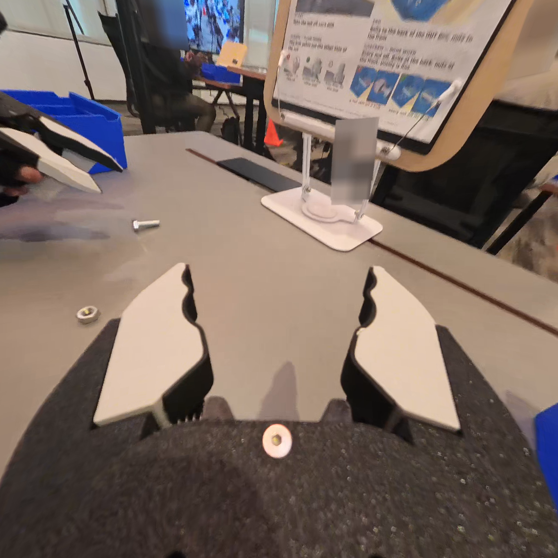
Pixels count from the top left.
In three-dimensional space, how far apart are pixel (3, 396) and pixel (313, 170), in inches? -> Roughly 128.9 inches
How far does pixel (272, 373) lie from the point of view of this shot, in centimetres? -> Roughly 23.0 centimetres
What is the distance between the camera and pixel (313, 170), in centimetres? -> Roughly 302.4 centimetres
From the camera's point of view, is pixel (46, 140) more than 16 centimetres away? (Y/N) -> Y
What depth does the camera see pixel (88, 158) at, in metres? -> Roughly 0.329 metres
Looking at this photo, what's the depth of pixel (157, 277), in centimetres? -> Roughly 30.0 centimetres
